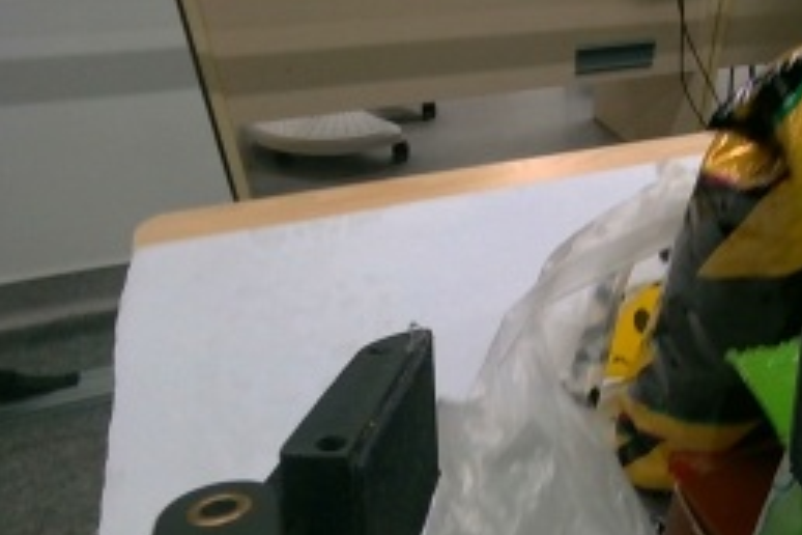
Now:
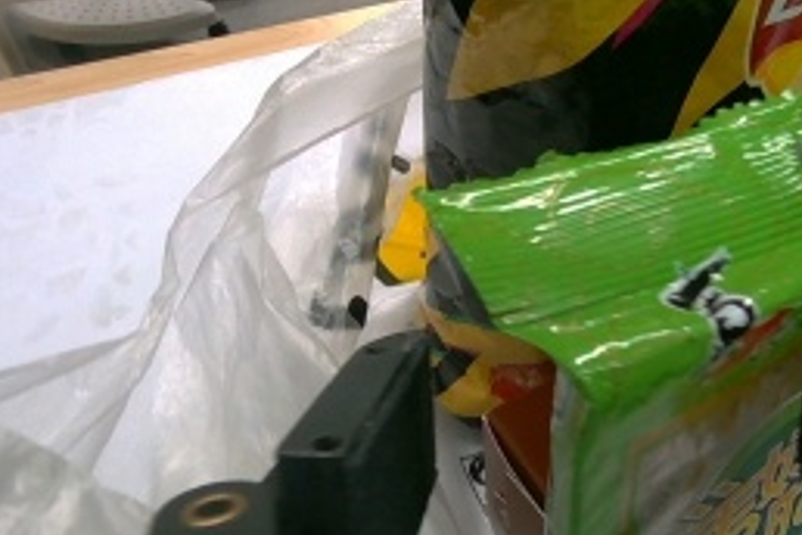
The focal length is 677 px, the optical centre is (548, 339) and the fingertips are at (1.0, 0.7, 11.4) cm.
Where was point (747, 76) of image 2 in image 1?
out of view
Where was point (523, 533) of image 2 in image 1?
out of view
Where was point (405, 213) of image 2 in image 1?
[619, 331]
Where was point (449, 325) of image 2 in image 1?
[646, 414]
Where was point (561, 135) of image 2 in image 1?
[773, 308]
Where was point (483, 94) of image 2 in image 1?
[726, 279]
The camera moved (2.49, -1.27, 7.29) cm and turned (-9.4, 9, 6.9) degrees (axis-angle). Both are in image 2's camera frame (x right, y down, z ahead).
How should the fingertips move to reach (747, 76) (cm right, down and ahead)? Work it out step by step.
In image 1: out of view, so can't triangulate
Estimated depth ≈ 11.9 cm
Right of the camera = (x - centre x) · depth / focal length = (747 - 548) · 11.9 / 677 = 3.5 cm
Down from the camera = (y - centre y) · depth / focal length = (76 - 339) · 11.9 / 677 = -4.6 cm
From the fingertips = (right, down, depth) - fingertips = (3.5, -4.6, 11.9) - (1.0, 0.7, 11.4) = (2.5, -5.3, 0.5) cm
If I closed now, would that point be between the fingertips? no
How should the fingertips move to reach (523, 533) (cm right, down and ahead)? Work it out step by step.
In image 1: out of view, so can't triangulate
Estimated depth ≈ 16.5 cm
Right of the camera = (x - centre x) · depth / focal length = (523 - 548) · 16.5 / 677 = -0.6 cm
Down from the camera = (y - centre y) · depth / focal length = (533 - 339) · 16.5 / 677 = 4.7 cm
From the fingertips = (right, down, depth) - fingertips = (-0.6, 4.7, 16.5) - (1.0, 0.7, 11.4) = (-1.6, 4.0, 5.1) cm
If I closed now, would that point be between the fingertips? no
